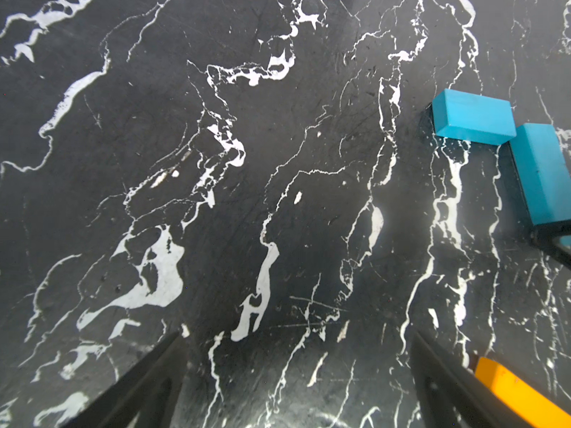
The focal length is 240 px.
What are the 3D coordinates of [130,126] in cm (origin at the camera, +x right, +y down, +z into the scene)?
(-9.2, -4.9, 14.9)

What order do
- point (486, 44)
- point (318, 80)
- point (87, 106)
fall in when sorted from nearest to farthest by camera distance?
point (87, 106) < point (318, 80) < point (486, 44)

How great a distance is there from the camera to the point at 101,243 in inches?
5.24

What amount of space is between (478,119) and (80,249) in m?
0.266

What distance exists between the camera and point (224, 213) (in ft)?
0.476

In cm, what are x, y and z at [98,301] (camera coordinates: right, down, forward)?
(-9.3, 4.1, 12.7)

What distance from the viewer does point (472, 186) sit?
0.568 ft

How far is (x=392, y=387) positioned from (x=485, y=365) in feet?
0.198

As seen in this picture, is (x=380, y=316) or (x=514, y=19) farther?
(x=514, y=19)

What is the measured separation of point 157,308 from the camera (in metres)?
0.130

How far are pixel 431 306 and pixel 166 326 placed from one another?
0.155 meters

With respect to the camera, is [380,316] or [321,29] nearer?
[380,316]

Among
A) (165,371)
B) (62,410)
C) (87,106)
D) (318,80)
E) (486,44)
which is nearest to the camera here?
(165,371)

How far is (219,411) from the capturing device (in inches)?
4.86

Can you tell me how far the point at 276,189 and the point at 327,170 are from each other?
37mm

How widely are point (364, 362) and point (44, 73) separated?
0.246m

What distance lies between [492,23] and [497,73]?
0.191 ft

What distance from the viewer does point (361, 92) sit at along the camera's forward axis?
0.585ft

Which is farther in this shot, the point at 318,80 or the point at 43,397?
the point at 318,80

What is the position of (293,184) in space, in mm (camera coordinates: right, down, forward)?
(5, -18, 155)

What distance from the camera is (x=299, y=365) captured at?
5.21 inches

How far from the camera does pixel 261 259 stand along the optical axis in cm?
14.2

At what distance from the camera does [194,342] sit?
0.422 ft
